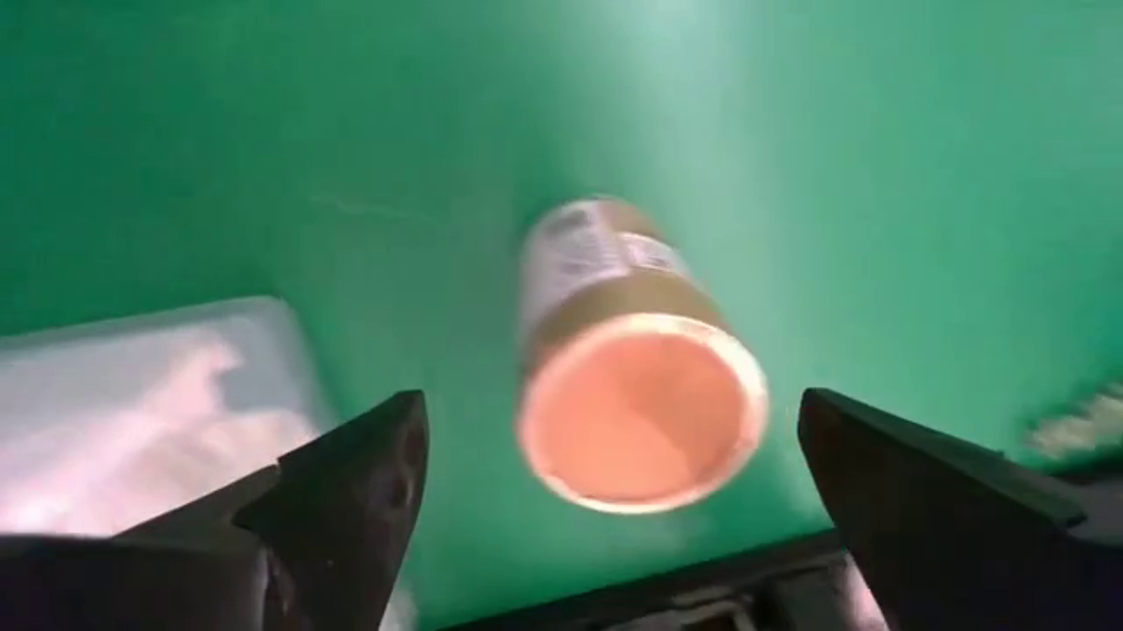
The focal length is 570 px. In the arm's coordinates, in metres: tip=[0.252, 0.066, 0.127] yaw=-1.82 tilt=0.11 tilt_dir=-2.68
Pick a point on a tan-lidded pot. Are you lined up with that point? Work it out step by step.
Tan-lidded pot: at (636, 372)
Going straight down, the gripper lands at: (606, 344)
Gap right in the picture ≈ 0.008 m
Gap up in the picture ≈ -0.009 m
Picture right, in the arm's axes = (cos(yaw), sin(yaw)) = (cos(-1.82), sin(-1.82)) = (-0.247, -0.969)
Picture up, in the arm's axes = (-sin(yaw), cos(yaw)) = (0.969, -0.247)
Move = gap right * picture right + gap up * picture up = 0.008 * (-0.247, -0.969) + (-0.009) * (0.969, -0.247) = (-0.011, -0.006) m
Goal = tip + move = (0.252, 0.066) + (-0.011, -0.006) = (0.241, 0.060) m
Distance to move = sqrt((-0.011)^2 + (-0.006)^2) = 0.013 m
Lined up (within 0.02 m)? 0.013 < 0.02, so yes
